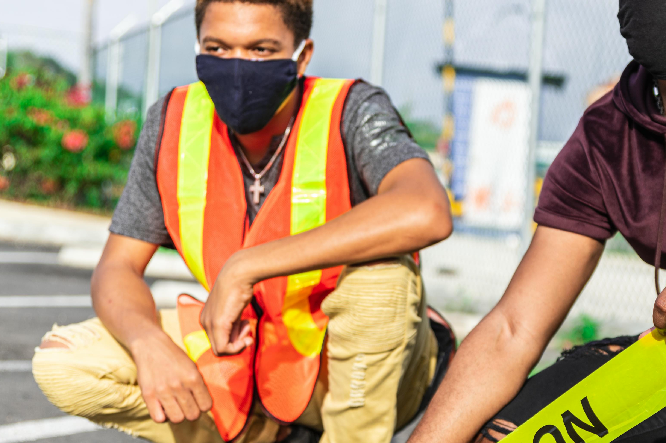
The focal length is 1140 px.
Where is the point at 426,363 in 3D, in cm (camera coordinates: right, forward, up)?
(26, 313, -39)

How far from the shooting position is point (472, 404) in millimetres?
2375

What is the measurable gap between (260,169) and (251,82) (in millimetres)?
275

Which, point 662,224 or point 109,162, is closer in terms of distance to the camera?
point 662,224

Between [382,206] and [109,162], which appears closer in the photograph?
[382,206]

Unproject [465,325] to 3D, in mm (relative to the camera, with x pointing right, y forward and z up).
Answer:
(796, 6793, -624)

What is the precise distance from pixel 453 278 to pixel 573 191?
17.9 ft

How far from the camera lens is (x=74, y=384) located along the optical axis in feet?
9.40

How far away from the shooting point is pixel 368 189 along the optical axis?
3082 millimetres

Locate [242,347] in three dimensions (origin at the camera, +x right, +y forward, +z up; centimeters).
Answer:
(-22, 274, -30)

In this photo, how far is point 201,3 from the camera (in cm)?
321

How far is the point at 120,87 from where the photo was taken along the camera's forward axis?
1868cm

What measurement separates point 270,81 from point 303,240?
52 centimetres

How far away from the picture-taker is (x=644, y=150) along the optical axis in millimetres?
2549

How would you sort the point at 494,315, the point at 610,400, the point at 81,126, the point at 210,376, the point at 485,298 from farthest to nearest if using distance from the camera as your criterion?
1. the point at 81,126
2. the point at 485,298
3. the point at 210,376
4. the point at 494,315
5. the point at 610,400

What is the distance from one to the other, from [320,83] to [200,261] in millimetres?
608

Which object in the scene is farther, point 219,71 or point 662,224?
point 219,71

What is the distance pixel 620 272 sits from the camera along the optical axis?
23.4ft

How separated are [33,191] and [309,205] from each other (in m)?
13.2

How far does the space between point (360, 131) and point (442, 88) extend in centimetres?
454

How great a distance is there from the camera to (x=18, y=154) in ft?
50.4

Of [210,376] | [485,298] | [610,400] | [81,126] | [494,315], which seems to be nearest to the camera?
[610,400]

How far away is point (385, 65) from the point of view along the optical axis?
8248 mm
